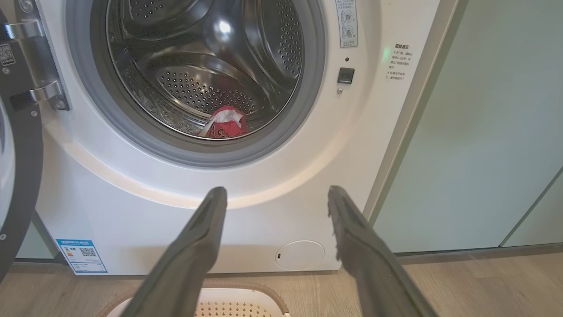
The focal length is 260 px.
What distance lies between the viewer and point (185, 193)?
0.47 metres

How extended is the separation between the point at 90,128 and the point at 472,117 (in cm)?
61.5

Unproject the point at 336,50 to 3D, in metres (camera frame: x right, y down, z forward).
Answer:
(0.077, -0.150, 0.360)

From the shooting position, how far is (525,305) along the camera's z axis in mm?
620

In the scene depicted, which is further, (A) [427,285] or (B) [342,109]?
(A) [427,285]

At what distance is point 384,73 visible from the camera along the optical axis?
0.36 metres

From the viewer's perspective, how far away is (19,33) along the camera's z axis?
293mm

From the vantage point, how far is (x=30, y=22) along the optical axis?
11.84 inches

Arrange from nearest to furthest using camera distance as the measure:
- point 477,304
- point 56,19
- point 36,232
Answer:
point 56,19, point 36,232, point 477,304

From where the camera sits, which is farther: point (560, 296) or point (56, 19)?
point (560, 296)

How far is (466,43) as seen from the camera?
0.36m

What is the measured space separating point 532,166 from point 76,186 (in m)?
0.88

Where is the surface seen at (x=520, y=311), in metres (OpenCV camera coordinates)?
(0.603, 0.386, 0.604)

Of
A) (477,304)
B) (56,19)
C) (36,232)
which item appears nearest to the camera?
(56,19)

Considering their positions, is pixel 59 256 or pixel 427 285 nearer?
pixel 59 256

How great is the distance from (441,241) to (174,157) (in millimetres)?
640

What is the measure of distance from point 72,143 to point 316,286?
0.57 metres

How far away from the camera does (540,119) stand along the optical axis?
451 millimetres

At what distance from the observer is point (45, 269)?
60.0cm

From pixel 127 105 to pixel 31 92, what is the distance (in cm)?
11.1

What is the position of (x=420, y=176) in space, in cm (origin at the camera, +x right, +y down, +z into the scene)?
(26.7, 3.4, 49.1)

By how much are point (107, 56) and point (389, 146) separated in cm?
45.2

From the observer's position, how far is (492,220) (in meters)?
0.60
